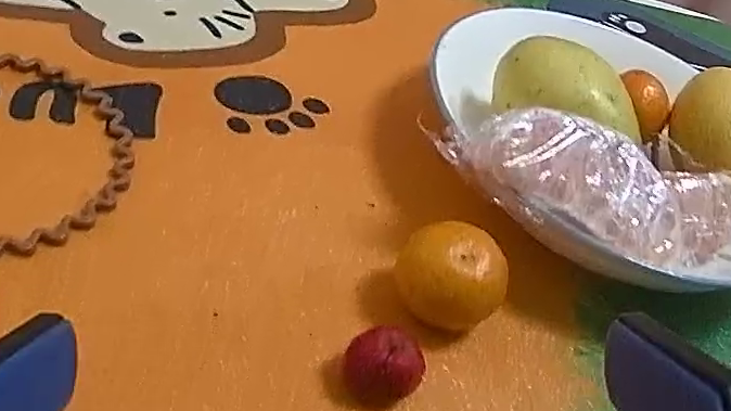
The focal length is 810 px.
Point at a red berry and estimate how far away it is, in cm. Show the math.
Location: (383, 363)
Edge pixels: (351, 340), (408, 397)
Size in the image = √((408 − 351)² + (397 − 340)²) = 81 px
Real size ≈ 2.6 cm
Depth = focal length × real size / size in the image = 810 × 2.6 / 81 = 26.0 cm
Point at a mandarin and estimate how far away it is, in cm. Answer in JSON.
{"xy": [451, 277], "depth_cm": 27.0}
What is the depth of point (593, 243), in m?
0.289
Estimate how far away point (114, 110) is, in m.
0.336
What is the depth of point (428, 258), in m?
0.273
